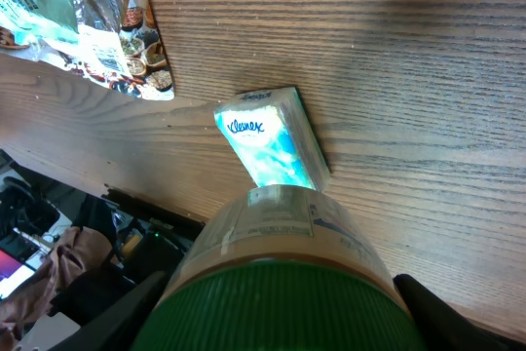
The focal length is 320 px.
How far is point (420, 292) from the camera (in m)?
0.079
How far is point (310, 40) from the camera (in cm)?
15.9
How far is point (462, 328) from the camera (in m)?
0.063
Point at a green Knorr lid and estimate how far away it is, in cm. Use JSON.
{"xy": [267, 305], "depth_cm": 5.9}
